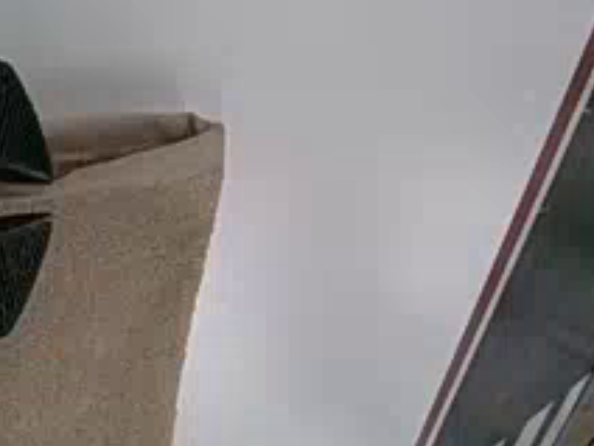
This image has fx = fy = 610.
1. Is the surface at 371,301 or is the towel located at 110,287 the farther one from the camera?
surface at 371,301
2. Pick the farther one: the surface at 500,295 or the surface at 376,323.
surface at 500,295
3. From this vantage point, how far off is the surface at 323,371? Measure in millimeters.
484
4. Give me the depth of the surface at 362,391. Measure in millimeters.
542
